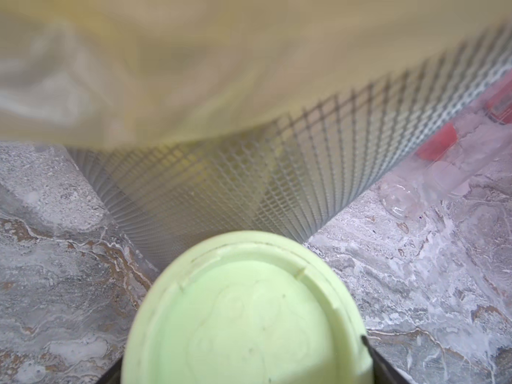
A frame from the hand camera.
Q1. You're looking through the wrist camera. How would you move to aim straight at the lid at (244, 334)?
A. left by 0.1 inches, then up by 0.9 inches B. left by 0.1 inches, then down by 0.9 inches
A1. A

